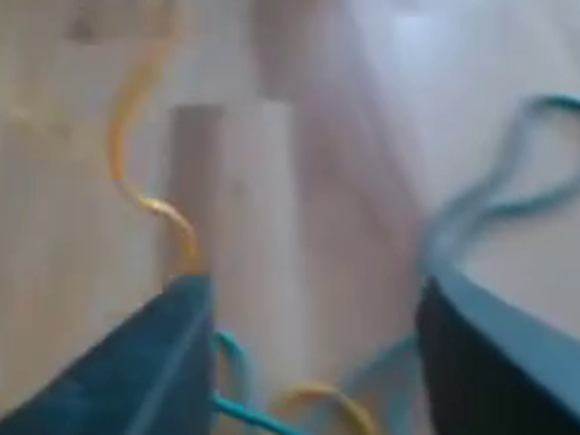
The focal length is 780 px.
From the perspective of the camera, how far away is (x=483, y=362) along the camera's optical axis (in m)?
0.08

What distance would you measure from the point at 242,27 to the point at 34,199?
0.11 m

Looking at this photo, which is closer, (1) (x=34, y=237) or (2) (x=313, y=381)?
(2) (x=313, y=381)

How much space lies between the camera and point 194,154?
266 mm

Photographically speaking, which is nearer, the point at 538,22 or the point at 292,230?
the point at 292,230

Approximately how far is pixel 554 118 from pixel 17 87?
197mm

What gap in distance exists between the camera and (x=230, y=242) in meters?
0.24

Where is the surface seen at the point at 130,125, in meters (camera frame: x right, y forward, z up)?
(-0.058, 0.275, 0.033)

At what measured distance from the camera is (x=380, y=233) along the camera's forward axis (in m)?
0.24

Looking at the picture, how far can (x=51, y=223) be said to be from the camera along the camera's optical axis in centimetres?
24.8

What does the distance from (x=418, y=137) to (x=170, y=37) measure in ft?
0.36

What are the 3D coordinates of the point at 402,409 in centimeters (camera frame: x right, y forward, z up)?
(2.9, 20.9, -5.0)

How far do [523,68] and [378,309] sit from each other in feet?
0.39

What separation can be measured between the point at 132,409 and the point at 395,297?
0.17 m

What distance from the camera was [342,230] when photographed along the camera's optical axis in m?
0.25

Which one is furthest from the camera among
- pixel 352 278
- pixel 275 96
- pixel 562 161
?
pixel 275 96

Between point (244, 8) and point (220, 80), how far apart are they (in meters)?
0.04

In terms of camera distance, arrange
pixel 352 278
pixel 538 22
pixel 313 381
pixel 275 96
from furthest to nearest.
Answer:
pixel 538 22, pixel 275 96, pixel 352 278, pixel 313 381

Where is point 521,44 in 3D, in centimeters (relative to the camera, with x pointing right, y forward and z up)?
(8.9, 29.8, 6.7)

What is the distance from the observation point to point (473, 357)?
0.09 metres

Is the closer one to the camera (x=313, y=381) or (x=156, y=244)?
(x=313, y=381)

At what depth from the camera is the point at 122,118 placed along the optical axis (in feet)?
0.91

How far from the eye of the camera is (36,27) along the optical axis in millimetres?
310
